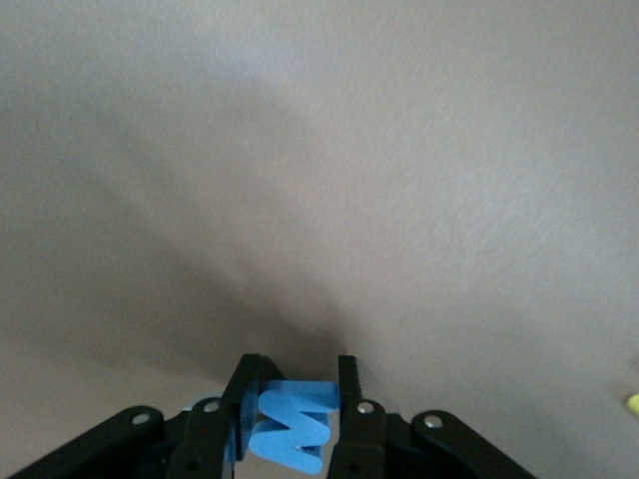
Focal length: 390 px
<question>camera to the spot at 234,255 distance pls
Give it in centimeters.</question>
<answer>15.1</answer>
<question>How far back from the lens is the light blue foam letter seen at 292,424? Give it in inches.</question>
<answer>5.9</answer>
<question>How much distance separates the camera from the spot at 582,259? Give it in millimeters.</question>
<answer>153</answer>
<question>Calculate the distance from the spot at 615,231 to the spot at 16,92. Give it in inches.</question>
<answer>9.1</answer>
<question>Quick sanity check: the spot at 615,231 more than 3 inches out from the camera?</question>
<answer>Yes.</answer>
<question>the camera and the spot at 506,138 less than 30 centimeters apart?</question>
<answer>Yes.</answer>
